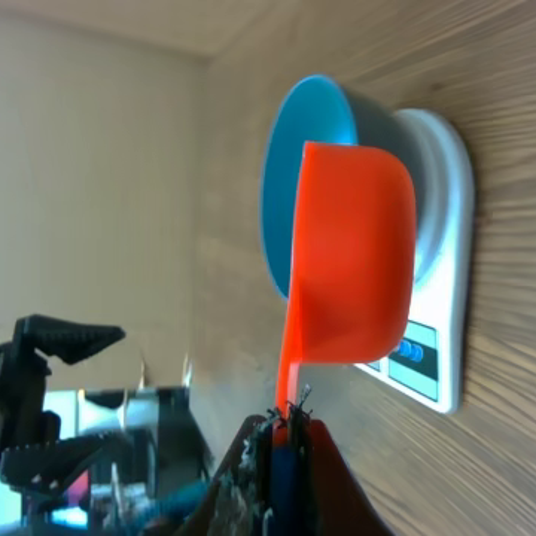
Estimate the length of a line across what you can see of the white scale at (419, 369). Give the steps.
Physical size: about 20.5 cm
Edge pixels: (406, 395), (448, 124)
Size in pixels = sqrt((448 - 406)^2 + (395 - 124)^2) = 274 px
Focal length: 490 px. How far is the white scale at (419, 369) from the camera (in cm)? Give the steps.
Depth = focal length * physical size / size in pixels = 490 * 20.5 / 274 = 36.7 cm
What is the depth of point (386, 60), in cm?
44.3
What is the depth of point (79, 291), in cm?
103.5
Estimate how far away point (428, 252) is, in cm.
33.4
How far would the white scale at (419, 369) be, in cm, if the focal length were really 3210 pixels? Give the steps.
Depth = focal length * physical size / size in pixels = 3210 * 20.5 / 274 = 240.2 cm
